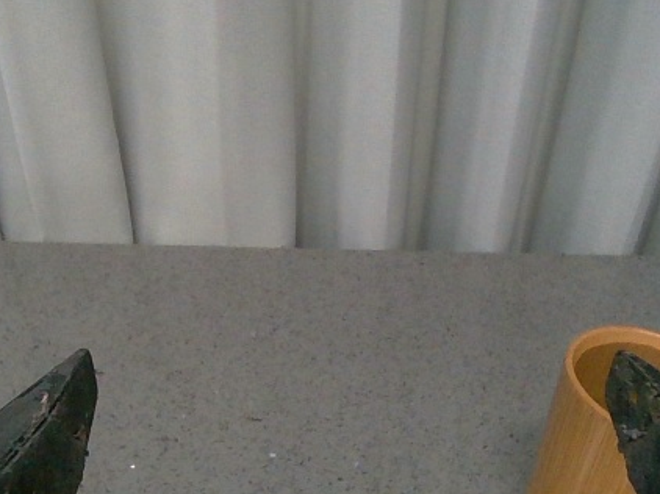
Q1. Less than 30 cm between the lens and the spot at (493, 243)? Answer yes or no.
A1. No.

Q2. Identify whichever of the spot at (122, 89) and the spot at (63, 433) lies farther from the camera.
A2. spot at (122, 89)

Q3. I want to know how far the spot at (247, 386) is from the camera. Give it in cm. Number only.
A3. 48

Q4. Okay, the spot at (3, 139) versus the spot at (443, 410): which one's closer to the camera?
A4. spot at (443, 410)

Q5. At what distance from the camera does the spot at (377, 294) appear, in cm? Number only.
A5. 59

